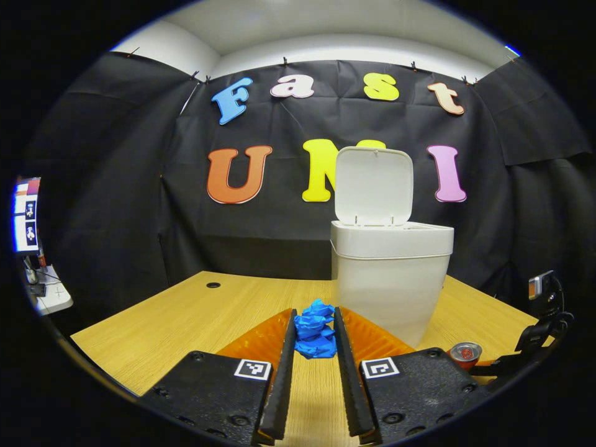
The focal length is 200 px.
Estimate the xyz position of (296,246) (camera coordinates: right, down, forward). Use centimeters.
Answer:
(-0.7, 10.0, 74.2)

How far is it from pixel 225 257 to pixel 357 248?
66.8 centimetres

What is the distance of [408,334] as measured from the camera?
255 mm

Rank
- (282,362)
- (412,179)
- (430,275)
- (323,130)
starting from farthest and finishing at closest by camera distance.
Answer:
(323,130) → (412,179) → (430,275) → (282,362)

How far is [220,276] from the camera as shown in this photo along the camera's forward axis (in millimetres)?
721

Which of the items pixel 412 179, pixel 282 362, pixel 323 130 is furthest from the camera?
pixel 323 130

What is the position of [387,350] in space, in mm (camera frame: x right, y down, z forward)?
(44, 75, 74)

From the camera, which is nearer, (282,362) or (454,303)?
(282,362)

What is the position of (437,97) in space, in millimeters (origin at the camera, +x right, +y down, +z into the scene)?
(667, -729, 603)

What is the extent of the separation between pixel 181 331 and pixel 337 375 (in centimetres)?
34.6

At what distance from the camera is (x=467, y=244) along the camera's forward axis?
2.011 ft

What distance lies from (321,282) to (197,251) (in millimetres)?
558

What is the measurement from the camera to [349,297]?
0.260m

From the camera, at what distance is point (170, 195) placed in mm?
751

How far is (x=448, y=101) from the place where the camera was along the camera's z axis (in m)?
0.584

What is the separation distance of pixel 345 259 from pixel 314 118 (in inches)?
29.23

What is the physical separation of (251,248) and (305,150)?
0.491 meters

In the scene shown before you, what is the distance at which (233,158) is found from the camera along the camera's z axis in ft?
2.552

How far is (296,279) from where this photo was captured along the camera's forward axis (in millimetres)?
749

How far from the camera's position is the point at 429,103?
628mm

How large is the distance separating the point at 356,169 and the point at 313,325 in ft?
1.242

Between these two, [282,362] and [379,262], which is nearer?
[282,362]

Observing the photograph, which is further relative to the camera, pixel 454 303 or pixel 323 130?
pixel 323 130
